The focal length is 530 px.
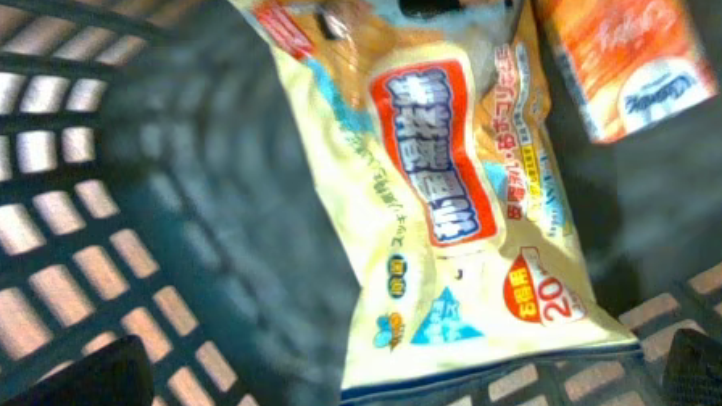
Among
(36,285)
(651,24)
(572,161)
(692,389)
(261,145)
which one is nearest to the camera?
(692,389)

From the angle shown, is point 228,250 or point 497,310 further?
point 228,250

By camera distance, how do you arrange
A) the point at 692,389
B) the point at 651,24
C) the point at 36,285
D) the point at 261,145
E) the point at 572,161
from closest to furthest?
1. the point at 692,389
2. the point at 651,24
3. the point at 36,285
4. the point at 572,161
5. the point at 261,145

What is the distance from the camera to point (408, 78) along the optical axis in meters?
0.211

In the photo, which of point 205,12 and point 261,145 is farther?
point 261,145

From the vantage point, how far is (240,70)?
0.267 m

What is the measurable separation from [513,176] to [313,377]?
16.3 centimetres

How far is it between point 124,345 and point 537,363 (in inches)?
8.11

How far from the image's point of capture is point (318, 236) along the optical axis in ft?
0.917

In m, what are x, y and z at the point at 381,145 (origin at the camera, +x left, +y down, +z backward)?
(-0.009, -0.025, -0.227)

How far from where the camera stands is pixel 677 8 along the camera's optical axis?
0.196 meters

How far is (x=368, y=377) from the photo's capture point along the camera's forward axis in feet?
0.815

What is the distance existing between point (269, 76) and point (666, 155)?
0.199m

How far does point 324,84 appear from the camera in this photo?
233 mm

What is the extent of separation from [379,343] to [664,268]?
0.145 metres

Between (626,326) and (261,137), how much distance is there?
0.199 meters

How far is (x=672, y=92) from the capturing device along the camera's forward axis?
0.674ft

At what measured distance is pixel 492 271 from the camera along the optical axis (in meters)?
0.219

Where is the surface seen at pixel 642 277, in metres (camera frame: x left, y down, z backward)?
(-0.141, 0.038, -0.251)

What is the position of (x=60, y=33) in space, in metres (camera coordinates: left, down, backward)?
(0.115, -0.066, -0.209)

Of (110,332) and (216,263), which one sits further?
(216,263)

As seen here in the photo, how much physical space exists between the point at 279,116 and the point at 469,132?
0.339 feet

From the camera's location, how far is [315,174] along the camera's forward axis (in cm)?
25.8
